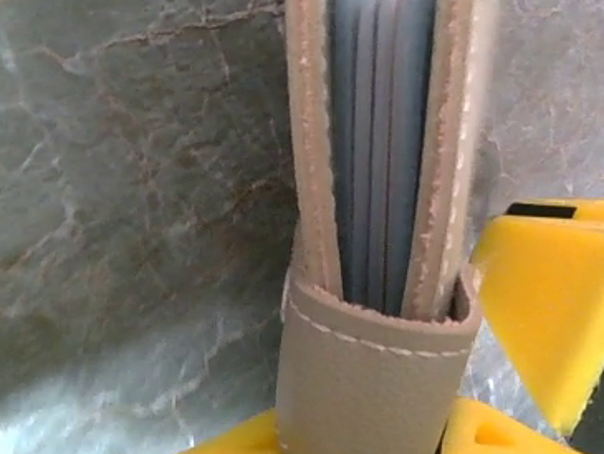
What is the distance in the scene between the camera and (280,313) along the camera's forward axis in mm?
128

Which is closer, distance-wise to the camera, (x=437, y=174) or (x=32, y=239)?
(x=437, y=174)

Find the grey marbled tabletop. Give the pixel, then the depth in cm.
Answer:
[43, 133], 9.0 cm

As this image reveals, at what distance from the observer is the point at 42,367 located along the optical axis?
10.0cm

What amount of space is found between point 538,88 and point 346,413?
12.5 centimetres

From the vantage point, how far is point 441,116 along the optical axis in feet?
0.20

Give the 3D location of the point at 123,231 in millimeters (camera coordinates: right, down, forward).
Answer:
(-27, 1, 102)

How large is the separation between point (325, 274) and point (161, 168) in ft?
0.15

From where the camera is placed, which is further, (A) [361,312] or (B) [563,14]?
(B) [563,14]

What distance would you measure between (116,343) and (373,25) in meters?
0.07

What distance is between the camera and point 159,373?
0.376 feet

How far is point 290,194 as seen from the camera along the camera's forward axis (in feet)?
0.40

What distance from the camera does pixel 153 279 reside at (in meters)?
0.11

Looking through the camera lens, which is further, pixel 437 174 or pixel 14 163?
pixel 14 163

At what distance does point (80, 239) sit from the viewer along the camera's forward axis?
0.10 metres

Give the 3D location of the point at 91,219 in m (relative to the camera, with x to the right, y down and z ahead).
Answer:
(-0.030, -0.001, 0.098)

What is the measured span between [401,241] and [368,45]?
0.02 m

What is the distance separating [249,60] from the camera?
4.16 inches
